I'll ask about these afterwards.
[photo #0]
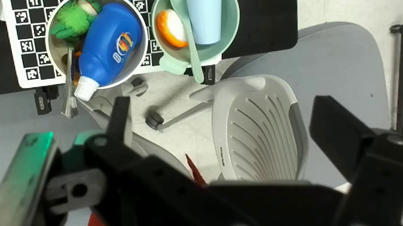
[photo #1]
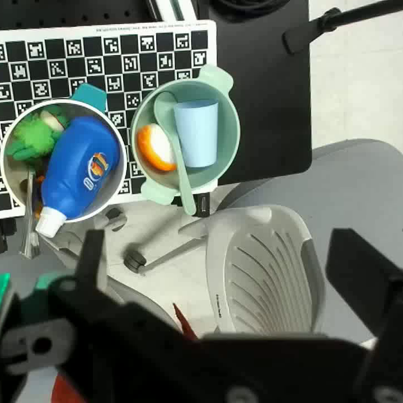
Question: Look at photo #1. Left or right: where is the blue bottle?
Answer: left

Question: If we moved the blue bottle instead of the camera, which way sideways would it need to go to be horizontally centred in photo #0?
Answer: right

